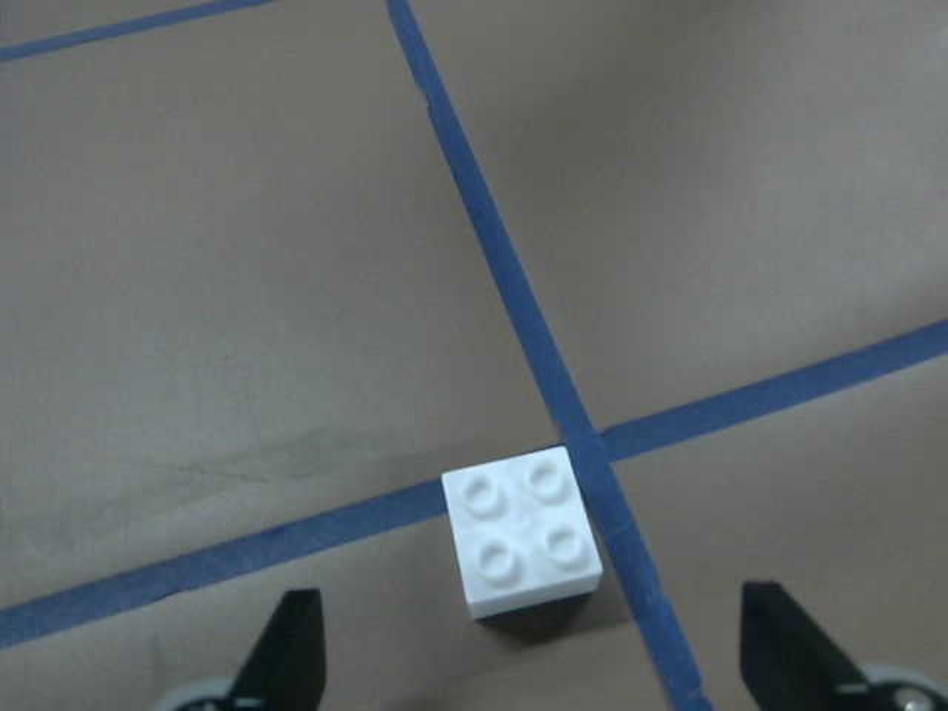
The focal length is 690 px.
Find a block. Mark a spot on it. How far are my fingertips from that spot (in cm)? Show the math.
Where the fingertips would meet: at (528, 605), depth ≈ 16.0 cm
Block: at (525, 547), depth ≈ 16.0 cm
Ahead = object depth − fingertip depth = 16.0 − 16.0 = 0.0 cm
Right of the fingertips ≈ -0.1 cm
Down from the fingertips ≈ -1.4 cm
Distance = √(ahead² + right² + down²) = √(0.0² + (-0.1)² + (-1.4)²) = 1.4 cm
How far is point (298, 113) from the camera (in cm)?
26.9
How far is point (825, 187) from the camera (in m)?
0.241
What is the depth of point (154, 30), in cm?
29.8
